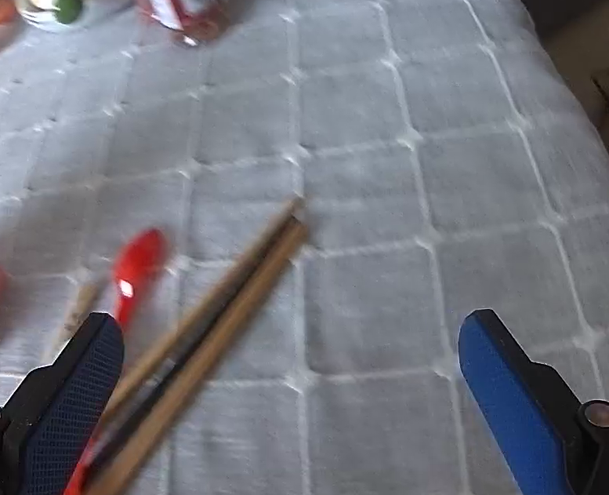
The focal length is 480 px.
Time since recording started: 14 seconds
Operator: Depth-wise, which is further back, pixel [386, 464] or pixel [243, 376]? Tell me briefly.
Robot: pixel [243, 376]
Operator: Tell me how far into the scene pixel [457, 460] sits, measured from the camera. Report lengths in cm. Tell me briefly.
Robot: Roughly 19.9 centimetres.
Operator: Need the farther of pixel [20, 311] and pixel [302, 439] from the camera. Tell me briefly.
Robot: Pixel [20, 311], I'd say.
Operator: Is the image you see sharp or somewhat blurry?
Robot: The image is somewhat blurry, with soft edges on the objects.
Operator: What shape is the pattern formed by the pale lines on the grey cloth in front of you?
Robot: The lines form a grid of roughly square or rectangular cells.
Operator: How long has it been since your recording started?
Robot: 14 seconds
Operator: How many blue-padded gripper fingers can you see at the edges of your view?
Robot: Two
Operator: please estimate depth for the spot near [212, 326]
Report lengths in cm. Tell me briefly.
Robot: Depth: 25.3 centimetres.
